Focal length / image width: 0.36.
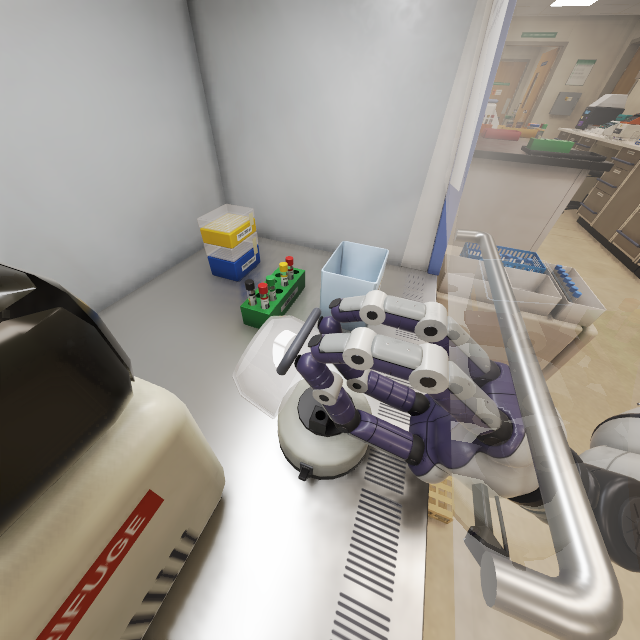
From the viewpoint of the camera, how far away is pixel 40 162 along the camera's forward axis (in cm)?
42.0

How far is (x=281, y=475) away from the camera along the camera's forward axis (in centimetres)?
34.3

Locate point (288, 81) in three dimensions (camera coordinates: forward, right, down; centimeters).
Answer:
(59.4, -7.4, -56.1)

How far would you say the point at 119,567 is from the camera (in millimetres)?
168

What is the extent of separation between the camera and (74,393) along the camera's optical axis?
11.8 cm

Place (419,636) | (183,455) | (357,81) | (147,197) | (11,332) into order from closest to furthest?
(11,332) → (183,455) → (419,636) → (357,81) → (147,197)

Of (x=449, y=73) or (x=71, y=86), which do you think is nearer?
(x=71, y=86)

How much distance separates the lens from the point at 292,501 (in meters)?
0.322

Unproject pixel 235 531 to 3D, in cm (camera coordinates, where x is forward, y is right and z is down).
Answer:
(29.7, -9.9, 24.9)

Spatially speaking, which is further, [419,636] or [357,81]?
[357,81]

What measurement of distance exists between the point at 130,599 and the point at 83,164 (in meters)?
0.649

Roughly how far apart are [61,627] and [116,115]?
2.389 ft

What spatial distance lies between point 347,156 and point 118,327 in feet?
2.197

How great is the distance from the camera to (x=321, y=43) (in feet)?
1.754

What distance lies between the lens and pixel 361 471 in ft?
1.151

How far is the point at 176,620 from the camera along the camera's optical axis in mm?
246

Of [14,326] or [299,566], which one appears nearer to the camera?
[14,326]

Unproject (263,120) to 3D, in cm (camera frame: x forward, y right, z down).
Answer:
(66.2, -14.8, -52.3)

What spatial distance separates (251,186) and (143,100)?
0.990 ft

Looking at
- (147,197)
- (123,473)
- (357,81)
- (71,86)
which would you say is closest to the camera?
(123,473)

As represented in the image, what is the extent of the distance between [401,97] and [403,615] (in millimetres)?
833

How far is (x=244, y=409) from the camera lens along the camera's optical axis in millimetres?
411

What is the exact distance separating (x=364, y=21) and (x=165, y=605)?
3.066 ft
